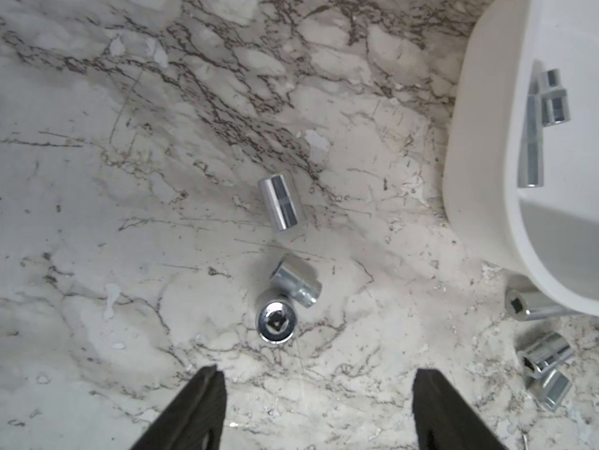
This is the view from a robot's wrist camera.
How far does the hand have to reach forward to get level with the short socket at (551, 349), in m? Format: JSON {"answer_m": 0.068}
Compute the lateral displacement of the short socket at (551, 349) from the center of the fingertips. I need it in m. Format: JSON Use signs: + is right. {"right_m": 0.136}
